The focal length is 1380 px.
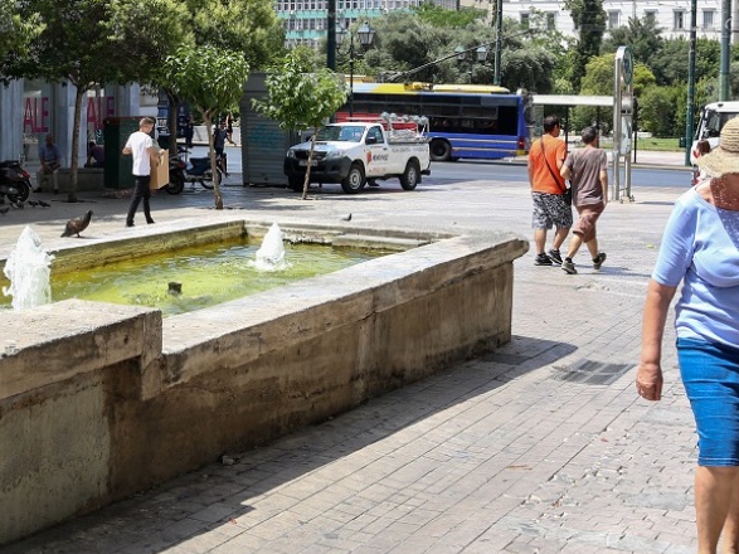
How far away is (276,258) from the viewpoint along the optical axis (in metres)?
11.1

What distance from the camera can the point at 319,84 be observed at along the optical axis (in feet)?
96.4

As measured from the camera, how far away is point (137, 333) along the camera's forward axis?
19.2ft

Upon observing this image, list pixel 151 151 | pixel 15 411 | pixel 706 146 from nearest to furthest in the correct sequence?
pixel 15 411, pixel 706 146, pixel 151 151

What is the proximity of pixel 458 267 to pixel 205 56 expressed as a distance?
18331mm

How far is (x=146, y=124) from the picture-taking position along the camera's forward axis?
22428 mm

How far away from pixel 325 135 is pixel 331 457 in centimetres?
2786

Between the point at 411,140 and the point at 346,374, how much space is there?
2830 cm

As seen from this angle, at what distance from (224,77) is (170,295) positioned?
17.9 m

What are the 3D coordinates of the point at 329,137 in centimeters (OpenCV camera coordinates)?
(-101, -349, 3436)

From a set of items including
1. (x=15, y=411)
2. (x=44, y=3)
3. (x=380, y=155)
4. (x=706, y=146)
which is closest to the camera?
(x=15, y=411)

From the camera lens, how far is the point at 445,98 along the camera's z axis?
53647 mm

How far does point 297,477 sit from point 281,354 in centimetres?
81

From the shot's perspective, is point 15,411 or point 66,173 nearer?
point 15,411

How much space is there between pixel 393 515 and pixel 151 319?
1.39 metres

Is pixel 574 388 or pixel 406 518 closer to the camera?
pixel 406 518

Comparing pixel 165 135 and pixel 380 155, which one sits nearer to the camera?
pixel 380 155

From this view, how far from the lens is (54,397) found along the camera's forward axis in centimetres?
553

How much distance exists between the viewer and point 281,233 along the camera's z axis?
11.9 m

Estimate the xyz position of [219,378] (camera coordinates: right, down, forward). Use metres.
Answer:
(-0.73, 0.49, 6.70)

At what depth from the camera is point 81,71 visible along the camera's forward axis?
93.9 ft

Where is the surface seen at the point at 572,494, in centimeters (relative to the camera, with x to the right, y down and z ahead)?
(96, 103, 663)

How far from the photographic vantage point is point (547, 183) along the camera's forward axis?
15.5 metres
